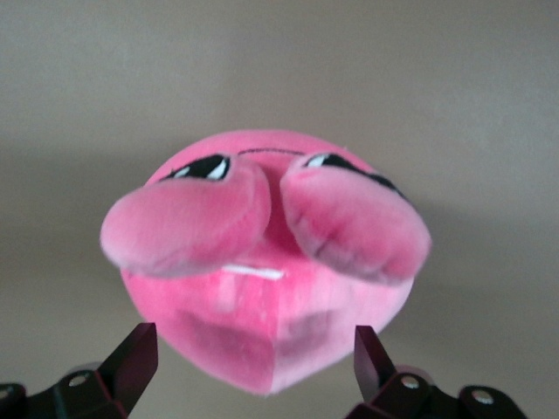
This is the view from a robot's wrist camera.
Depth reading at the surface at 146,42, in meters?
=> Approximately 0.254 m.
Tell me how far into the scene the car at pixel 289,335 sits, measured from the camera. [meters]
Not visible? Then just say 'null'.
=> null
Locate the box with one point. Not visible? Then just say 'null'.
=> null
i need the depth for the surface at 315,347
[meters]
=> Approximately 0.168 m.
Point to the toy. Not visible? Then just say 'null'.
=> 266,262
